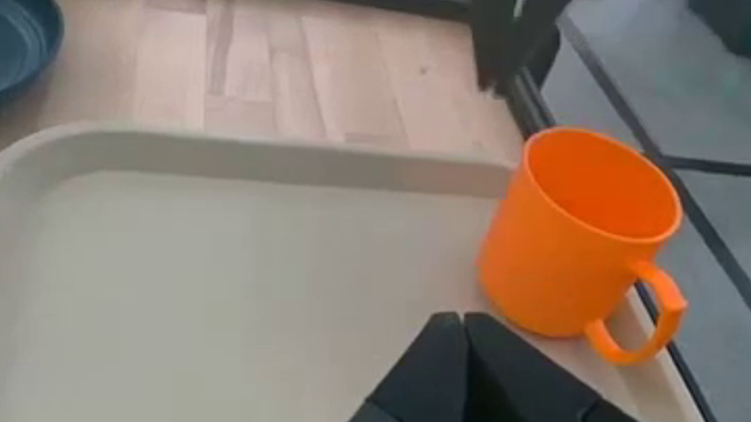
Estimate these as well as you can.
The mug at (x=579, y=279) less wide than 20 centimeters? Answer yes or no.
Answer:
yes
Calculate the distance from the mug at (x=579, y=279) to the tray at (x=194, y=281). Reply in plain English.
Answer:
The segment joining the mug at (x=579, y=279) and the tray at (x=194, y=281) has a length of 19.3 centimeters.
